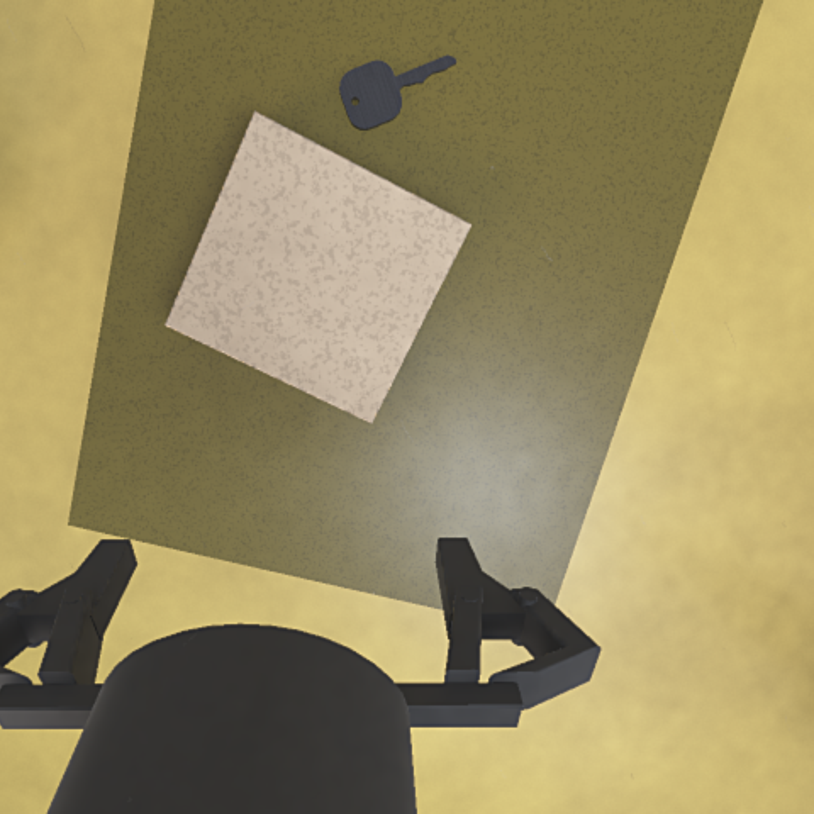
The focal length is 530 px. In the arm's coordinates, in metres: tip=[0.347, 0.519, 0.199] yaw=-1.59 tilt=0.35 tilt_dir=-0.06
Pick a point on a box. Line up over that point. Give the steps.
Box: pixel (316, 270)
Spot straight below the gripper: (317, 440)
Error right in the picture: about 0.003 m
Error up in the picture: about 0.091 m
Picture right, in the arm's axes = (cos(yaw), sin(yaw)) = (cos(-1.59), sin(-1.59)) = (-0.019, -1.000)
Picture up, in the arm's axes = (-sin(yaw), cos(yaw)) = (1.000, -0.019)
Move = error right * picture right + error up * picture up = 0.003 * (-0.019, -1.000) + 0.091 * (1.000, -0.019) = (0.091, -0.005) m
Goal = tip + move = (0.347, 0.519) + (0.091, -0.005) = (0.438, 0.514) m
Distance to move = sqrt(0.091^2 + (-0.005)^2) = 0.091 m
Lined up before moving (within 0.02 m)? 0.091 >= 0.02, so no
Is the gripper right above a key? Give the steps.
Key: pixel (382, 90)
Spot straight below the gripper: (317, 440)
Error right in the picture: about 0.037 m
Error up in the picture: about 0.179 m
Picture right, in the arm's axes = (cos(yaw), sin(yaw)) = (cos(-1.59), sin(-1.59)) = (-0.019, -1.000)
Picture up, in the arm's axes = (-sin(yaw), cos(yaw)) = (1.000, -0.019)
Move = error right * picture right + error up * picture up = 0.037 * (-0.019, -1.000) + 0.179 * (1.000, -0.019) = (0.178, -0.040) m
Goal = tip + move = (0.347, 0.519) + (0.178, -0.040) = (0.525, 0.479) m
Distance to move = sqrt(0.178^2 + (-0.040)^2) = 0.182 m
Lined up (within 0.02 m)? 0.182 >= 0.02, so no
